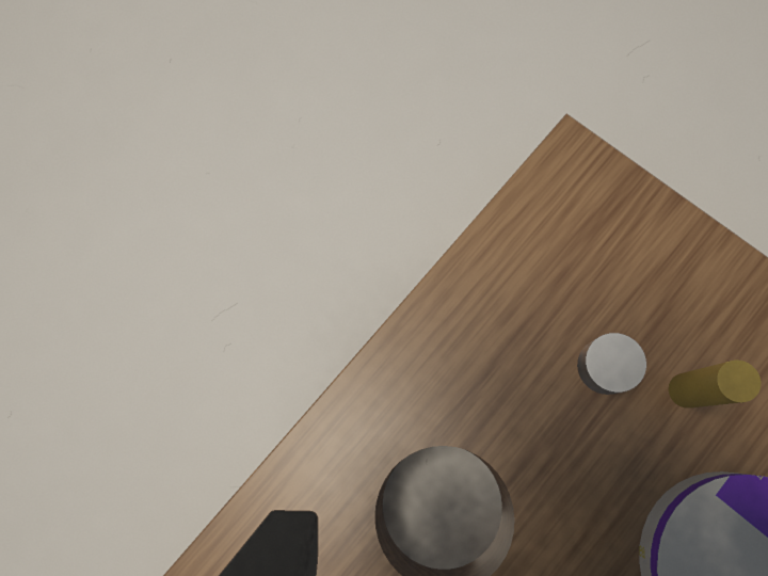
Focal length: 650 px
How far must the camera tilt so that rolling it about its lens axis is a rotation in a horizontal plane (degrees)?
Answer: 13
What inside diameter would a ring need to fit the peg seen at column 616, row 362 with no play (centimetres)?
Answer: 1.3
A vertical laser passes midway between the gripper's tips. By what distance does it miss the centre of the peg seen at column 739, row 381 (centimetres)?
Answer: 4.8
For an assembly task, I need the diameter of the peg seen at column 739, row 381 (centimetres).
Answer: 0.8
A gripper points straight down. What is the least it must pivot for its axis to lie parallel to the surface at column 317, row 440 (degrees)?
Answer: 90
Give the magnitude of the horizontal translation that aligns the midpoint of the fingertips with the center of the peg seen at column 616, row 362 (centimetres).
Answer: 3.8
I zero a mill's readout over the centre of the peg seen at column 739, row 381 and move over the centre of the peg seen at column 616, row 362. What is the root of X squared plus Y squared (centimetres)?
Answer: 1.9
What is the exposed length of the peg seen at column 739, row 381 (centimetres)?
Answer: 2.7
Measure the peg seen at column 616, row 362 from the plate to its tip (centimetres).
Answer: 0.9
